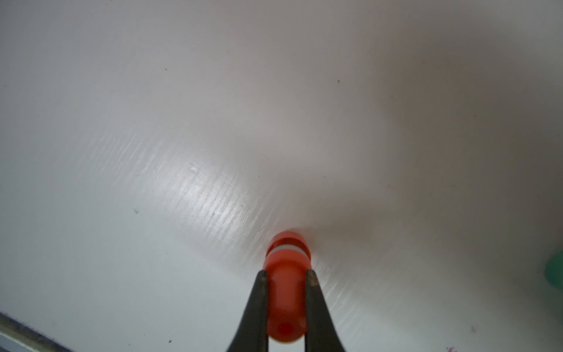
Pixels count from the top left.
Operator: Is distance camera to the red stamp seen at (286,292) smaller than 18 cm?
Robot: yes
